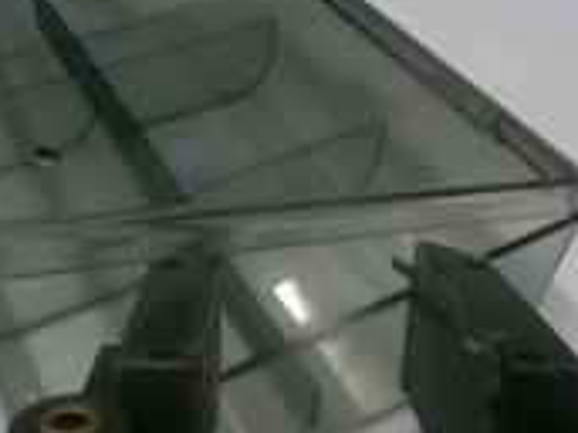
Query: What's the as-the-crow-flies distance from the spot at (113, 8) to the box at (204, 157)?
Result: 3.2 in.
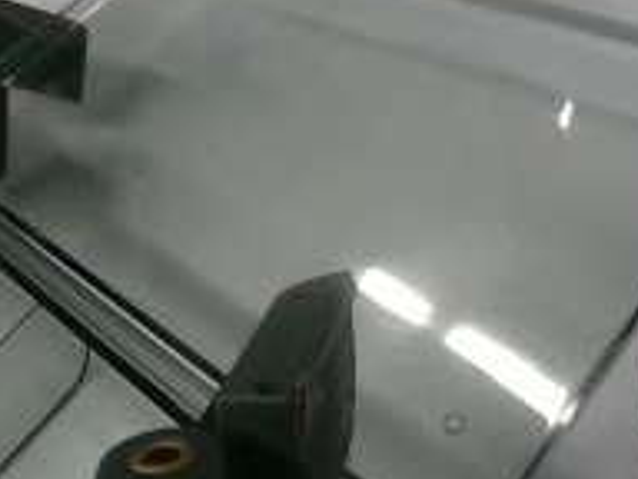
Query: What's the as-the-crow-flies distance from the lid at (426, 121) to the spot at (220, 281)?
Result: 2.7 in.
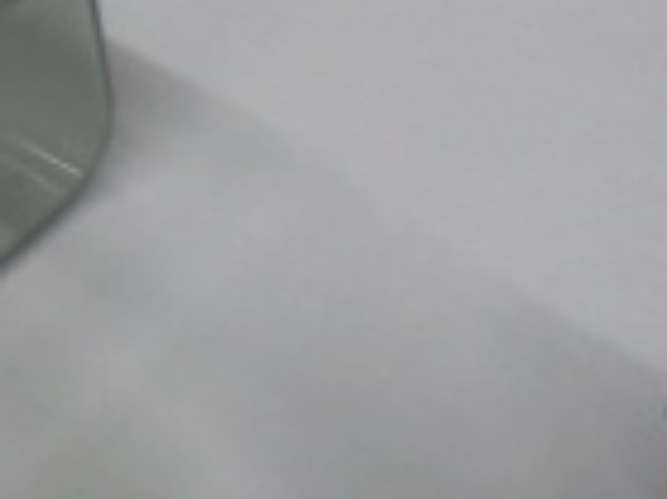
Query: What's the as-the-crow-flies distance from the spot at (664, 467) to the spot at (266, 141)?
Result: 3.3 in.
